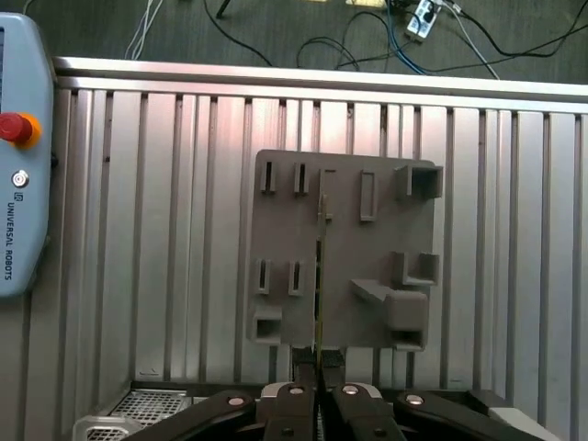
Quick check: how far is pixel (153, 387) from pixel (327, 307)?
1. 212 mm
2. 375 mm
1.
Guess how far pixel (557, 387) is from the lens.
1. 892 mm
2. 422 mm
3. 200 mm
2.
Depth check: which is nearer the camera, pixel (323, 379) or pixel (457, 54)?
1. pixel (323, 379)
2. pixel (457, 54)
1.
